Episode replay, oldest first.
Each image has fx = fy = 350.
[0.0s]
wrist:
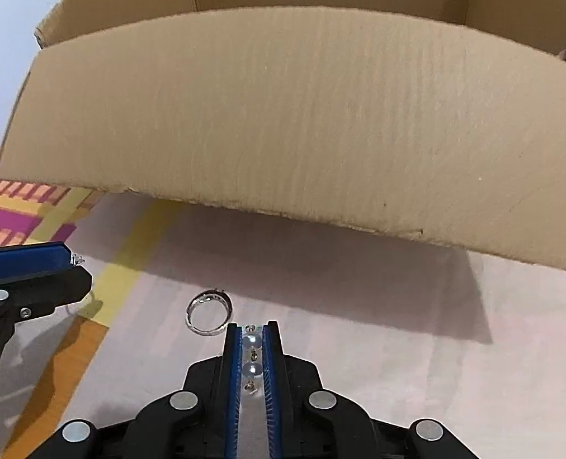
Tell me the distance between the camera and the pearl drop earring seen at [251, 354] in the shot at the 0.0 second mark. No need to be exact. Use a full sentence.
The camera is 12 centimeters from the pearl drop earring seen at [251, 354] in the shot at the 0.0 second mark.
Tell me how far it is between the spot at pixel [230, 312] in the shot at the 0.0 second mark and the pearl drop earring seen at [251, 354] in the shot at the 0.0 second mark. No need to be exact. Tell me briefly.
They're about 5 centimeters apart.
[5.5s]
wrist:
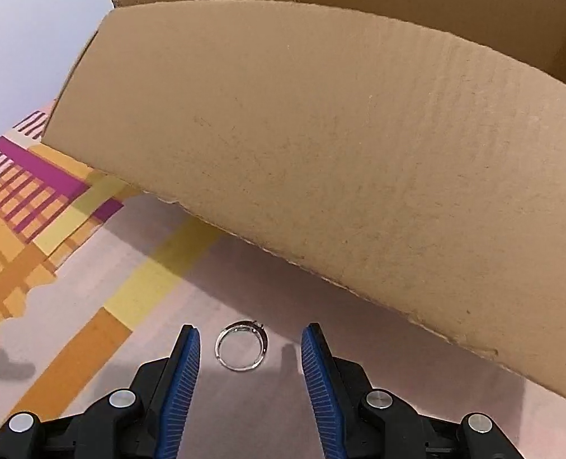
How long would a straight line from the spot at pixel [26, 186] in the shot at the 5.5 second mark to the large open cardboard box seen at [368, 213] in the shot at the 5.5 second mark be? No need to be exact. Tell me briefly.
Looks like 28 centimeters.
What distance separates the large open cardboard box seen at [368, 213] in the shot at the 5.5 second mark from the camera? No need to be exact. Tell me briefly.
Close to 9 centimeters.
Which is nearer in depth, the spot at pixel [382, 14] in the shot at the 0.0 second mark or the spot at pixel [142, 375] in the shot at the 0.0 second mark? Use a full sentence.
It looks like the spot at pixel [382, 14] in the shot at the 0.0 second mark is nearer.
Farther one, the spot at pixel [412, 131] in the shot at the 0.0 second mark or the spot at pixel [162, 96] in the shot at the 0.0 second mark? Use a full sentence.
The farther one is the spot at pixel [162, 96] in the shot at the 0.0 second mark.
